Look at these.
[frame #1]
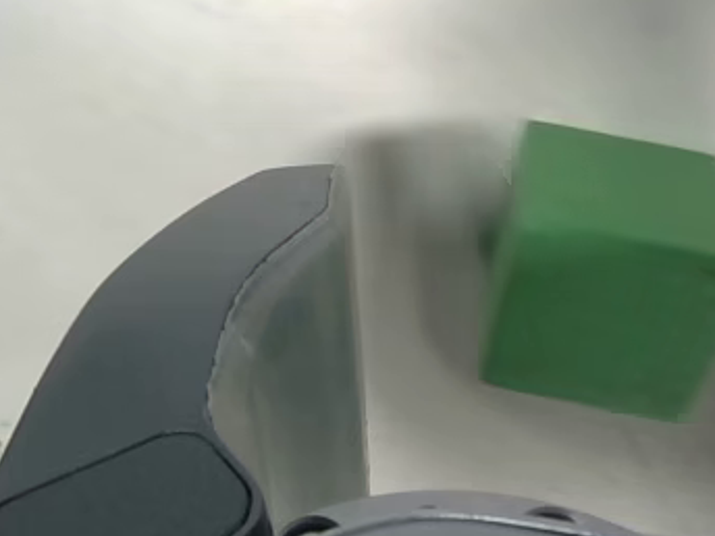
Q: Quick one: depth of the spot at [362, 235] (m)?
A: Roughly 0.194m
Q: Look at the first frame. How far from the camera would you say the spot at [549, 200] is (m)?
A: Roughly 0.143m
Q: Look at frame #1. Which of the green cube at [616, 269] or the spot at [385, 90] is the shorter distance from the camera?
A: The green cube at [616, 269]
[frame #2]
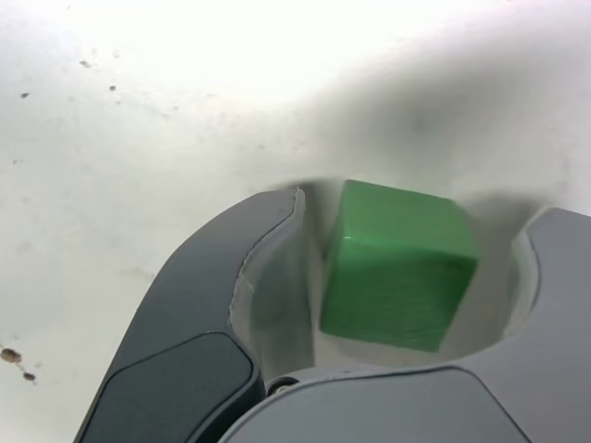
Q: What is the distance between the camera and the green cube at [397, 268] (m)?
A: Roughly 0.124m
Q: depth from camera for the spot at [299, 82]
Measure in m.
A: Roughly 0.143m
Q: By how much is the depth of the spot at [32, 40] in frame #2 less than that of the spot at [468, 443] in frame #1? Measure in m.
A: 0.083m
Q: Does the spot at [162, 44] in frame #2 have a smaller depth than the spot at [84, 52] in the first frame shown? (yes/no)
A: Yes
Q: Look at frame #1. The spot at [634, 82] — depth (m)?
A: Roughly 0.161m
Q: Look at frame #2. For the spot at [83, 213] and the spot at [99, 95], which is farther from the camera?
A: The spot at [83, 213]
